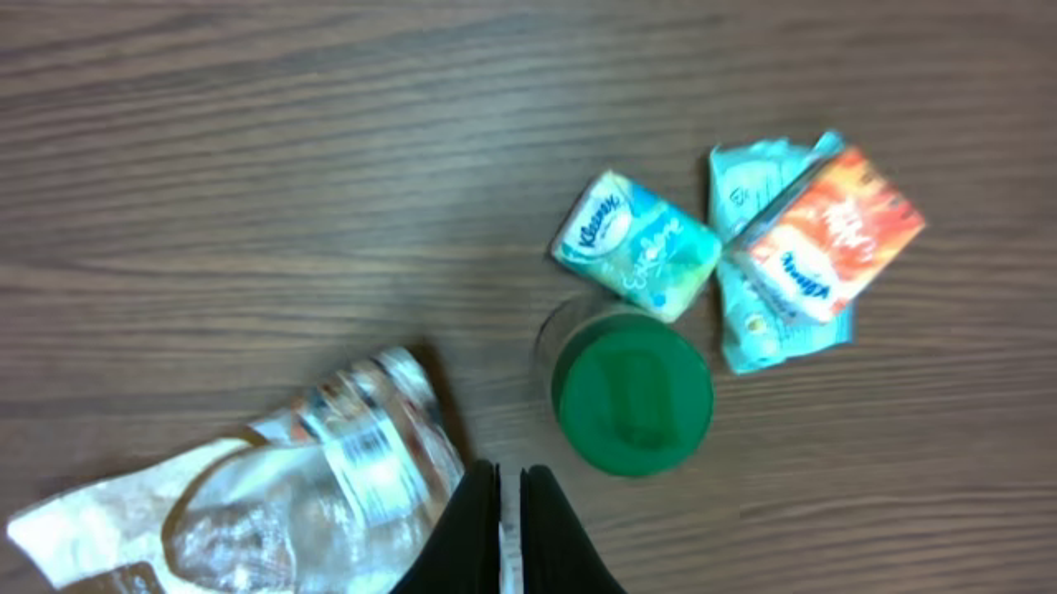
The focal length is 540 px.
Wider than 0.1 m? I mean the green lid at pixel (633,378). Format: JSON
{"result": false}
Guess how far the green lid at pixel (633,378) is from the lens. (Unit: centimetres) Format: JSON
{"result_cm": 21.9}
